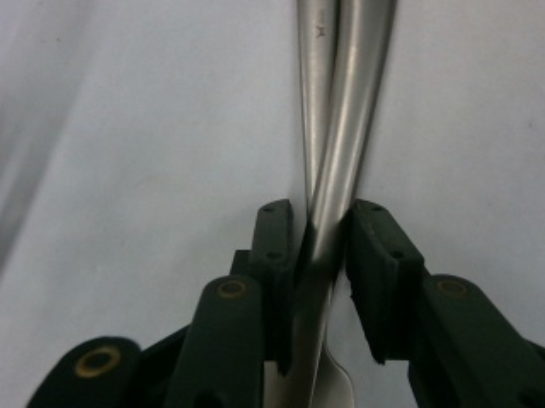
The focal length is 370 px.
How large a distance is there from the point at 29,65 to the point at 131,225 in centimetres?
6.0

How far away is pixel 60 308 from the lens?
0.387 ft

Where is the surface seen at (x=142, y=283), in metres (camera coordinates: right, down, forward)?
(-0.040, 0.024, 0.116)

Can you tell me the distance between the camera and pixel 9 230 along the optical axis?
4.70 inches

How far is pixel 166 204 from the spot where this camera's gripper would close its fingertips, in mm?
48

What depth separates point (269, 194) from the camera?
4.41 inches

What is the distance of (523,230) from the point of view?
4.13 inches

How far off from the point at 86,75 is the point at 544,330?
0.16 meters

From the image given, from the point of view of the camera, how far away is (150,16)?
0.378ft

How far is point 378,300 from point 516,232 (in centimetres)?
6.2

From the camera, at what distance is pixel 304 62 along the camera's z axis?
108 millimetres

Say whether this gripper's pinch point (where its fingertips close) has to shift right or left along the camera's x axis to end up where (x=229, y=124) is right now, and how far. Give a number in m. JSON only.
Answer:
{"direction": "left", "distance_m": 0.028}

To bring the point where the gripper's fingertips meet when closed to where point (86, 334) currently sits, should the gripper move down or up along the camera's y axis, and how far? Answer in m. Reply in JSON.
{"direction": "down", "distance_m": 0.033}

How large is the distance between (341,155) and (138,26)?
7.7 cm

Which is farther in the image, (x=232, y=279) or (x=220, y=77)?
(x=220, y=77)

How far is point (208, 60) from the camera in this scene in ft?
0.37

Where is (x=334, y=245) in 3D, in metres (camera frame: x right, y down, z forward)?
(0.015, 0.010, 0.091)

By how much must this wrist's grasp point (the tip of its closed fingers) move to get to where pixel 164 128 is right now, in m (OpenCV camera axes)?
(-0.048, -0.031, 0.002)

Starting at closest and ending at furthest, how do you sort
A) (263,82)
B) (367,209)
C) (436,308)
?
(436,308) < (367,209) < (263,82)

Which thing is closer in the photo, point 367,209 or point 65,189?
point 367,209

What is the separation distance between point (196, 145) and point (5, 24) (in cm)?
7.2

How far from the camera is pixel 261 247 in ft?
0.25

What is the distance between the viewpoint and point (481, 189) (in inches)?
4.18

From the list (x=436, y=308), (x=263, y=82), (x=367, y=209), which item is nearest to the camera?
(x=436, y=308)

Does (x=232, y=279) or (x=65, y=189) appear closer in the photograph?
(x=232, y=279)

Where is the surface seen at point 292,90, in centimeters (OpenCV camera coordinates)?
(0.6, -3.4, 11.1)

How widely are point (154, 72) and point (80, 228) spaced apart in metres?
0.05
